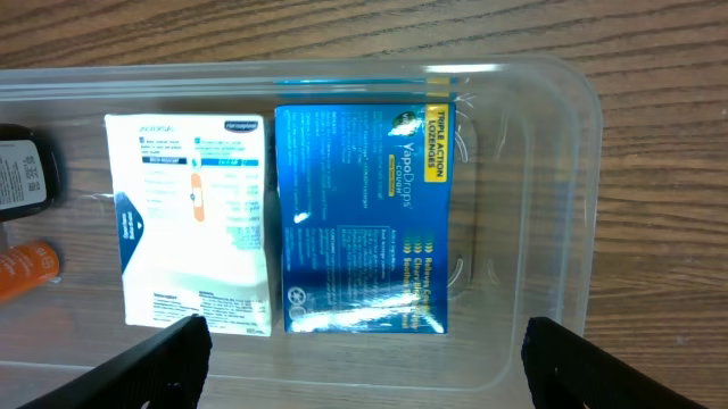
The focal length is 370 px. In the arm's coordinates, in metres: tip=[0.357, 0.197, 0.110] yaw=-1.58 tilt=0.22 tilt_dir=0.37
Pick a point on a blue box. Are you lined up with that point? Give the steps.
Blue box: pixel (365, 153)
Spot straight below the gripper: (376, 240)
Error right in the image: about -0.005 m
Error up in the image: about 0.040 m
Image right, in the arm's axes = (cos(yaw), sin(yaw)) = (cos(-1.58), sin(-1.58)) = (-0.009, -1.000)
Image up, in the arm's axes = (-sin(yaw), cos(yaw)) = (1.000, -0.009)
Move = error right * image right + error up * image up = -0.005 * (-0.009, -1.000) + 0.040 * (1.000, -0.009) = (0.040, 0.005) m
Target = tip + move = (0.357, 0.197) + (0.040, 0.005) = (0.397, 0.202) m
Length of the move = sqrt(0.040^2 + 0.005^2) = 0.040 m
Lined up (within 0.02 m)? 0.040 >= 0.02, so no
